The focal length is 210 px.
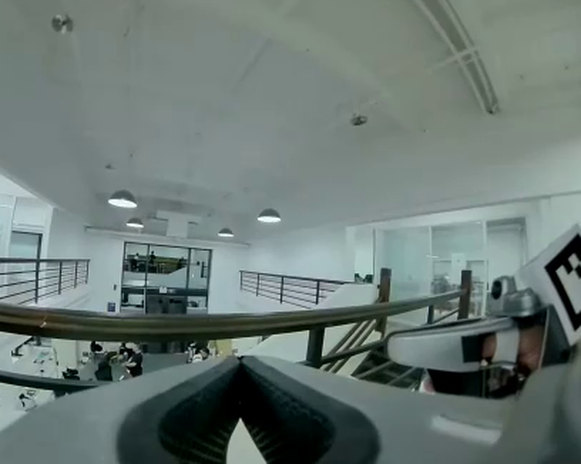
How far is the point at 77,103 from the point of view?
2.066m

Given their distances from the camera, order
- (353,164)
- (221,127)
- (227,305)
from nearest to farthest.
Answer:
(221,127), (353,164), (227,305)

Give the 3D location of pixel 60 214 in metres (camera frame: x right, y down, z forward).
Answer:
(-5.148, -0.591, 3.200)

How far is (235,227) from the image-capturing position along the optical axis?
7545mm

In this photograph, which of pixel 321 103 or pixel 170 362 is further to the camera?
pixel 170 362

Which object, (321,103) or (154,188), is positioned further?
(154,188)

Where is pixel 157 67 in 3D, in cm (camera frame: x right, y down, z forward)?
(-162.4, -228.3, 217.6)

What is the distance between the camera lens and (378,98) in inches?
120.92

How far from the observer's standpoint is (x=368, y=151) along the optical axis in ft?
14.497

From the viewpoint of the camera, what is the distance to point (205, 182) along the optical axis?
5.380 metres

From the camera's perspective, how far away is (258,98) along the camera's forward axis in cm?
309.0

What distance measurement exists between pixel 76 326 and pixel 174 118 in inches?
150.47

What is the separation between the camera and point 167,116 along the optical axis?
3.051 metres

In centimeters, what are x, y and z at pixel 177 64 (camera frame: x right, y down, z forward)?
(-135.9, -229.2, 224.8)

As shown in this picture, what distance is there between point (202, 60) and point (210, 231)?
18.884 ft

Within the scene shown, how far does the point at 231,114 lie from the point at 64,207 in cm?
391.6

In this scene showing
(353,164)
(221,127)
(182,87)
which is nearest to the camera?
(182,87)

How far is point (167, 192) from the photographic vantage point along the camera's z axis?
551.3cm

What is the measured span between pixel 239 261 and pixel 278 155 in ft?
14.260

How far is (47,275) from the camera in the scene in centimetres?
268.3

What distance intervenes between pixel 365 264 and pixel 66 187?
285.19 inches

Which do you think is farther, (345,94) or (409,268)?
(409,268)

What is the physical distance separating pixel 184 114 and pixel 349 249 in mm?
4579
